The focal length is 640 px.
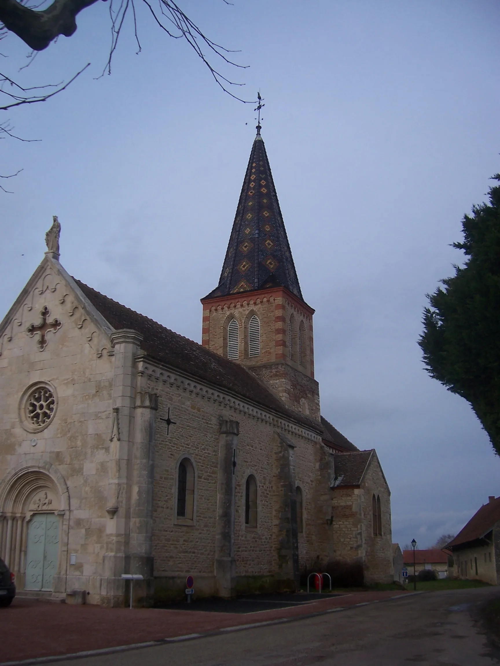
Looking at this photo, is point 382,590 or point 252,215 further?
point 252,215

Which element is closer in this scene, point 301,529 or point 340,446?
point 301,529

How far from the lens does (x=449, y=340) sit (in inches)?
580

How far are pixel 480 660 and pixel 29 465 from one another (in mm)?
14045

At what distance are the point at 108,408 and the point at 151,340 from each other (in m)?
3.92

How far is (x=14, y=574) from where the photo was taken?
1827 cm

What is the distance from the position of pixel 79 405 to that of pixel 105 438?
4.98 feet

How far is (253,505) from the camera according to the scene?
2356cm

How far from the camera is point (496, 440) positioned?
47.4ft

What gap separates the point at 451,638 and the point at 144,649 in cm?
498

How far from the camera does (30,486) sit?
18969mm

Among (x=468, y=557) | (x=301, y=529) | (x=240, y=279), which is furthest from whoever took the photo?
(x=468, y=557)

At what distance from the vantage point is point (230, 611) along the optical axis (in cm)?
1562

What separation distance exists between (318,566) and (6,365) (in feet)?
51.3

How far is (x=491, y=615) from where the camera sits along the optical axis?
14023 mm

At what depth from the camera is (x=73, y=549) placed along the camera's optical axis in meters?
17.2

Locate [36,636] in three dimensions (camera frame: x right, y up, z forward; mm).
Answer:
(-3467, -4928, 10383)

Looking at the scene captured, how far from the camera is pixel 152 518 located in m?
17.6

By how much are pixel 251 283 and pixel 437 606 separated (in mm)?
19259

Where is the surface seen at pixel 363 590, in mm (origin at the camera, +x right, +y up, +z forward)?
(4725, -10735, 26688)

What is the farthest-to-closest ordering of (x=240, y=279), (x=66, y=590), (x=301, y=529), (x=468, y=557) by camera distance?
(x=468, y=557) → (x=240, y=279) → (x=301, y=529) → (x=66, y=590)

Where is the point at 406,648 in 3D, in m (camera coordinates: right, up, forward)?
(2.31, -4.63, 9.40)

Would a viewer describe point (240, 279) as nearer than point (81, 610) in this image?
No
